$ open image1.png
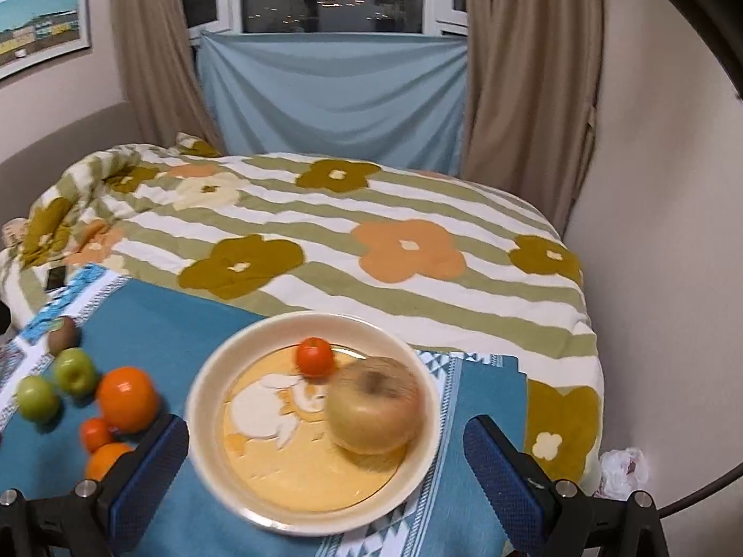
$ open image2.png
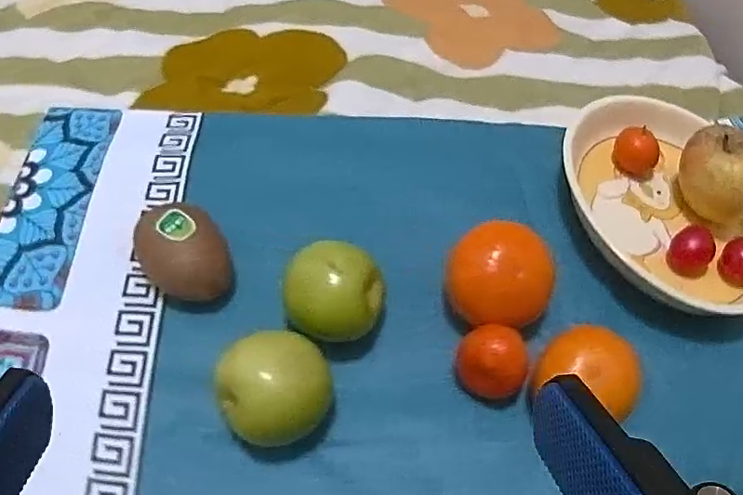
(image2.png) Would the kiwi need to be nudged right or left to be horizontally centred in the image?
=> right
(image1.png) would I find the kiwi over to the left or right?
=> left
